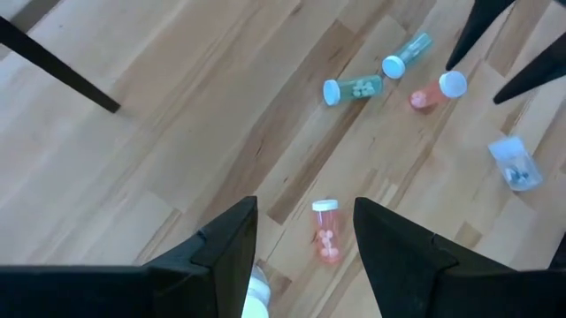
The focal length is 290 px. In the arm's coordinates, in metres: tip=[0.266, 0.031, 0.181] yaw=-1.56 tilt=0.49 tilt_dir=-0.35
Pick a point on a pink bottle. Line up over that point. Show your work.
Pink bottle: at (326, 233)
Spot straight below the gripper: (261, 198)
Error right in the picture ≈ 0.070 m
Error up in the picture ≈ -0.038 m
Picture right, in the arm's axes = (cos(yaw), sin(yaw)) = (cos(-1.56), sin(-1.56)) = (0.011, -1.000)
Picture up, in the arm's axes = (-sin(yaw), cos(yaw)) = (1.000, 0.011)
Move = error right * picture right + error up * picture up = 0.070 * (0.011, -1.000) + (-0.038) * (1.000, 0.011) = (-0.037, -0.070) m
New position = tip + move = (0.266, 0.031) + (-0.037, -0.070) = (0.229, -0.039) m
Distance to move = sqrt((-0.037)^2 + (-0.070)^2) = 0.079 m
Lined up before the move (within 0.02 m)? 0.079 >= 0.02, so no
